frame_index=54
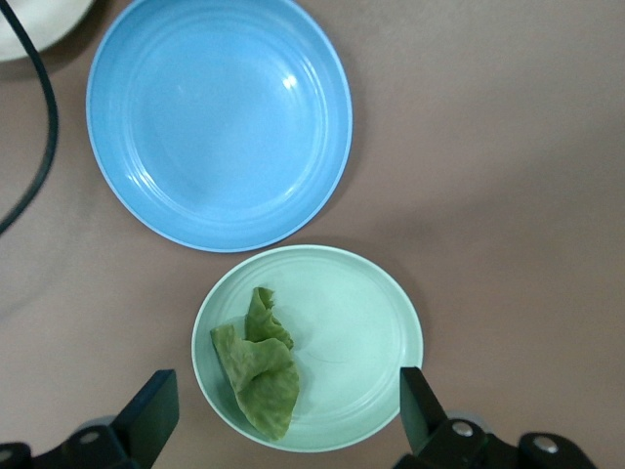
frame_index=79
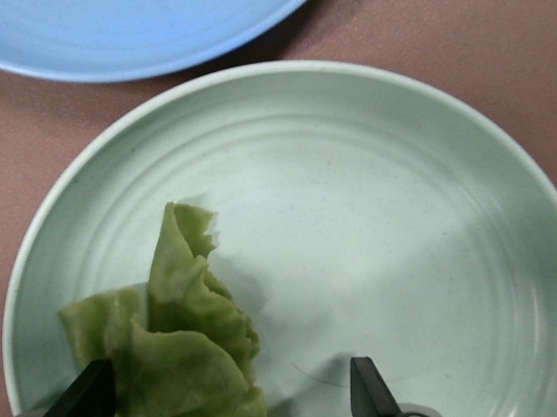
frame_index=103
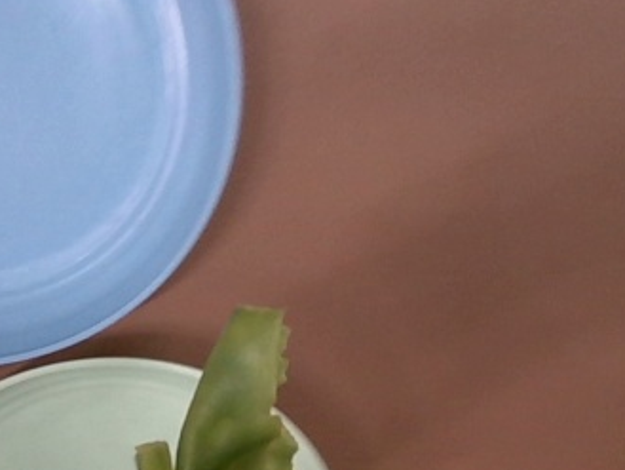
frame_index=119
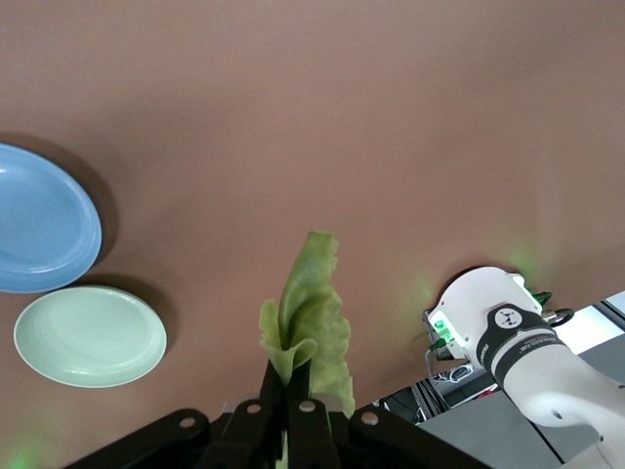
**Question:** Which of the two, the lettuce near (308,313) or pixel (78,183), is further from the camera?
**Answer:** pixel (78,183)

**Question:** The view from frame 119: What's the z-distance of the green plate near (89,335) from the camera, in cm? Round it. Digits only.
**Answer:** 56

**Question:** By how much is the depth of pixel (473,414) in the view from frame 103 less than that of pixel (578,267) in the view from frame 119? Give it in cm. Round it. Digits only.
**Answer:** 39

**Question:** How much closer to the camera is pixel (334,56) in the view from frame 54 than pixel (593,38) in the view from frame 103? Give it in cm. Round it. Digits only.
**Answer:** 4

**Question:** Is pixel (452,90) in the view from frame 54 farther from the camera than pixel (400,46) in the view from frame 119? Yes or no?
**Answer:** No

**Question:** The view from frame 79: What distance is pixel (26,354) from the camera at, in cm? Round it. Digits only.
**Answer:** 13

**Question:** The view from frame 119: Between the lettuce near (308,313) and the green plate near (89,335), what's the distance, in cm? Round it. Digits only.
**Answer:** 54

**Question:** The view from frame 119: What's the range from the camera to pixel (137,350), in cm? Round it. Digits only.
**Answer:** 59

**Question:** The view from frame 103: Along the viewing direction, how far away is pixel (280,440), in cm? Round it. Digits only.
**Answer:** 15

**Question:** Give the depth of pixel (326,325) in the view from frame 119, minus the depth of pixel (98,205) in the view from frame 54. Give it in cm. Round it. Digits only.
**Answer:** -16

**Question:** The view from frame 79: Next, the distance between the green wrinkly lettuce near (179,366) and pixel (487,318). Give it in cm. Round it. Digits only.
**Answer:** 11

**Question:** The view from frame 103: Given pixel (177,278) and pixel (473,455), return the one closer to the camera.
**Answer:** pixel (177,278)

